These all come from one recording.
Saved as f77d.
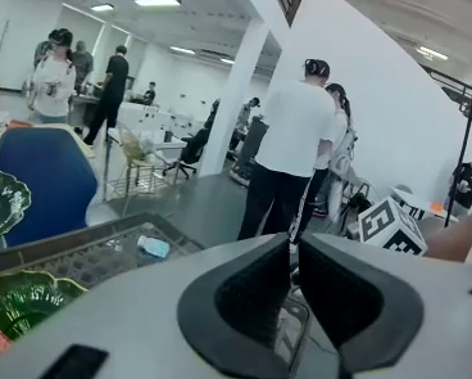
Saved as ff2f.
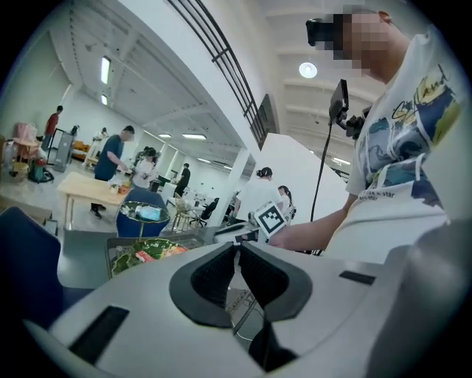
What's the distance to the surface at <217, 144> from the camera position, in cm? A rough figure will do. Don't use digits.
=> four hundred nineteen centimetres
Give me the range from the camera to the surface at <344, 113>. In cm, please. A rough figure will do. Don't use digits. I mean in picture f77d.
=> one hundred forty centimetres
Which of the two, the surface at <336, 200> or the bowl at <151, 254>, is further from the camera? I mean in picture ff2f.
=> the surface at <336, 200>
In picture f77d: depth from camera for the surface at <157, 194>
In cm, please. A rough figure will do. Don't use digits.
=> two hundred sixteen centimetres
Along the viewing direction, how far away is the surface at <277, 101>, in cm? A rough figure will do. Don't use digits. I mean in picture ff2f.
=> three hundred seventy-three centimetres
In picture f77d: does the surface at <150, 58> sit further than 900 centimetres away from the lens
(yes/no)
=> no
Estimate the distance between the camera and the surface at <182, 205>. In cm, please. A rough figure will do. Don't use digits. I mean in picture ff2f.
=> one hundred fifty-eight centimetres
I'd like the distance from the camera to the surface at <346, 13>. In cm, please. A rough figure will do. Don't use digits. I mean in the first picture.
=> two hundred seven centimetres
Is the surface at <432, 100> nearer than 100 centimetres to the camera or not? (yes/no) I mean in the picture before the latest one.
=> no
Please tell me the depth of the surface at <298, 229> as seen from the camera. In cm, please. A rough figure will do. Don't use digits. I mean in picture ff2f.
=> twenty-eight centimetres
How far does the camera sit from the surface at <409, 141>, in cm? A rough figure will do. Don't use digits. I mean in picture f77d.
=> two hundred twenty-four centimetres
